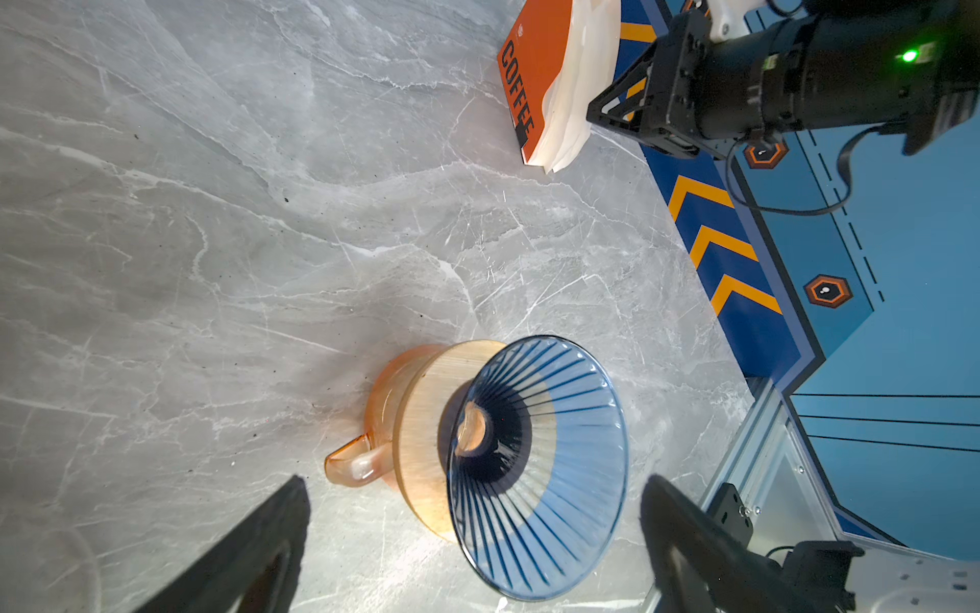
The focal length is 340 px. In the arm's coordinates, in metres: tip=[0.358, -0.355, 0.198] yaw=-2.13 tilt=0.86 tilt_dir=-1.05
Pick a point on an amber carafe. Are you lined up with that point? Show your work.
Amber carafe: at (382, 411)
Going straight down, the gripper lands at: (379, 451)
Error right in the image: about 0.011 m
Error up in the image: about 0.019 m
Image right, in the arm's axes = (cos(yaw), sin(yaw)) = (cos(-2.13), sin(-2.13)) = (-0.531, -0.848)
Image up, in the arm's axes = (-sin(yaw), cos(yaw)) = (0.848, -0.531)
Move = error right * image right + error up * image up = 0.011 * (-0.531, -0.848) + 0.019 * (0.848, -0.531) = (0.010, -0.019) m
Target = tip + move = (0.358, -0.355) + (0.010, -0.019) = (0.368, -0.374) m
Length of the move = sqrt(0.010^2 + (-0.019)^2) = 0.021 m
Lined up (within 0.02 m)? 0.021 >= 0.02, so no
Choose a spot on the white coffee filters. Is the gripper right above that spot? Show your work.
White coffee filters: at (576, 85)
Going straight down, the gripper lands at: (379, 451)
Error right in the image: about 0.152 m
Error up in the image: about 0.281 m
Image right, in the arm's axes = (cos(yaw), sin(yaw)) = (cos(-2.13), sin(-2.13)) = (-0.531, -0.848)
Image up, in the arm's axes = (-sin(yaw), cos(yaw)) = (0.848, -0.531)
Move = error right * image right + error up * image up = 0.152 * (-0.531, -0.848) + 0.281 * (0.848, -0.531) = (0.158, -0.278) m
Target = tip + move = (0.358, -0.355) + (0.158, -0.278) = (0.516, -0.633) m
Length of the move = sqrt(0.158^2 + (-0.278)^2) = 0.320 m
Lined up (within 0.02 m)? 0.320 >= 0.02, so no
